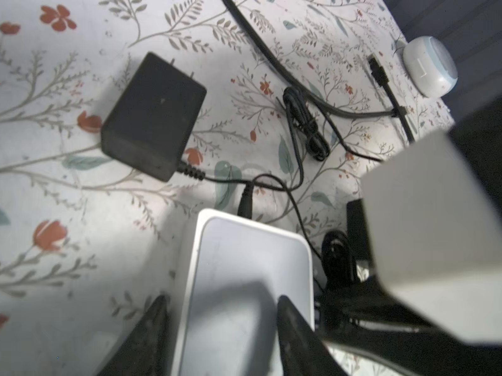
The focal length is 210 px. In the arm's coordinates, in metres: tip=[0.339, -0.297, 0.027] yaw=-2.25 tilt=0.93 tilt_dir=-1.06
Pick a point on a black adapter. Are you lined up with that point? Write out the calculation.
Black adapter: at (145, 132)
Where the gripper would land if it went straight down: (220, 310)
Gap right in the image ~ -0.042 m
Gap up in the image ~ 0.069 m
Image right, in the arm's axes = (cos(yaw), sin(yaw)) = (cos(-2.25), sin(-2.25)) = (-0.628, -0.778)
Image up, in the arm's axes = (-sin(yaw), cos(yaw)) = (0.778, -0.628)
Move = gap right * image right + gap up * image up = -0.042 * (-0.628, -0.778) + 0.069 * (0.778, -0.628) = (0.080, -0.011) m
New position = tip + move = (0.339, -0.297) + (0.080, -0.011) = (0.419, -0.308) m
Distance to move = sqrt(0.080**2 + (-0.011)**2) = 0.081 m
Lined up (within 0.02 m)? 0.081 >= 0.02, so no
